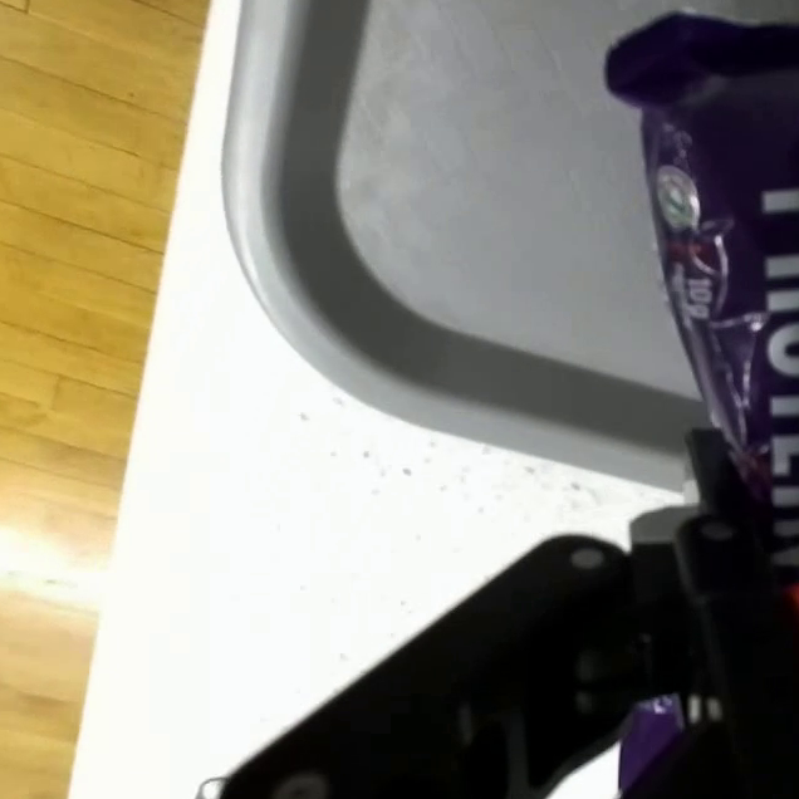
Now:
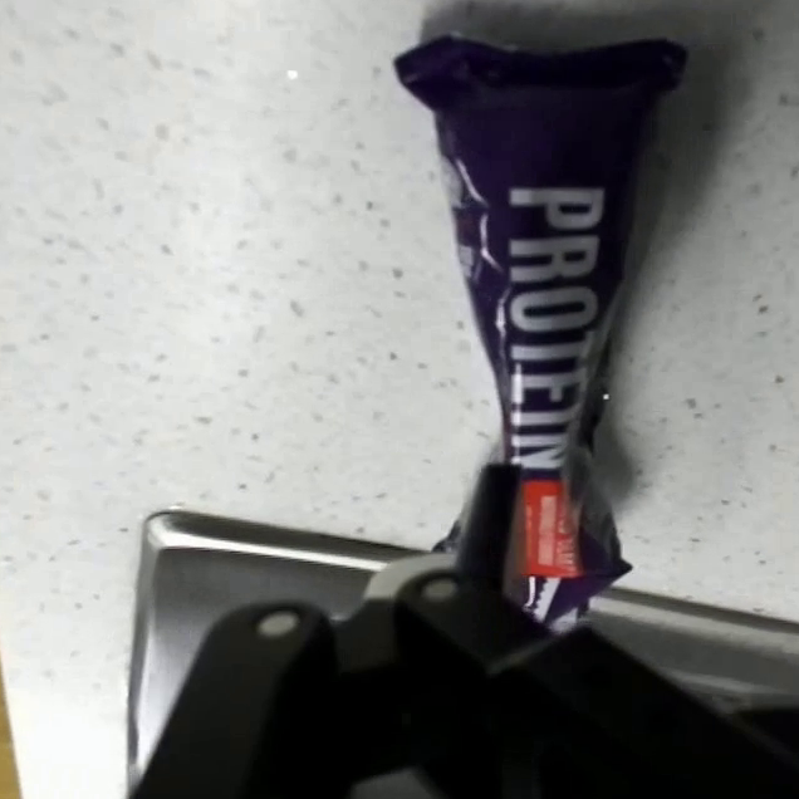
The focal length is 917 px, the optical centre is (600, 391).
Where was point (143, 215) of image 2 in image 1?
[249, 603]
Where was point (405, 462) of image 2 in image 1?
hidden
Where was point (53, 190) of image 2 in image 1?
[192, 589]
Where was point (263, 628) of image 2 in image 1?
on the gripper
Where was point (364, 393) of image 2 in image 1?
hidden
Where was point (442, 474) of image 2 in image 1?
hidden
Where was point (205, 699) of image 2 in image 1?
on the gripper
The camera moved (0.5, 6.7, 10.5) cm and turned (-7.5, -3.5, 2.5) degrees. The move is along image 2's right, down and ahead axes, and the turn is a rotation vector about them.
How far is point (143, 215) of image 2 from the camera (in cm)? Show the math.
Match in image 1: (249, 603)
Lens distortion: small
Without the rotation = (249, 603) rotated by (7.5, 3.5, -2.5) degrees = (325, 490)
Parallax in y = 490 − 215 = 275 px
Pixels from centre = 490 − 391 = 99 px
Depth = (focal length × move down − pixels from centre × move ahead) ÷ parallax = (917 × 6.7 − 99 × 10.5) ÷ 275 = (6143.9 − 1039.5) ÷ 275 = 5104.4 ÷ 275 = 18.6 cm
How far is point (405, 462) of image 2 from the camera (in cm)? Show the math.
Match in image 1: hidden, so can't triangulate
Depth by eye ≈ 23.5 cm
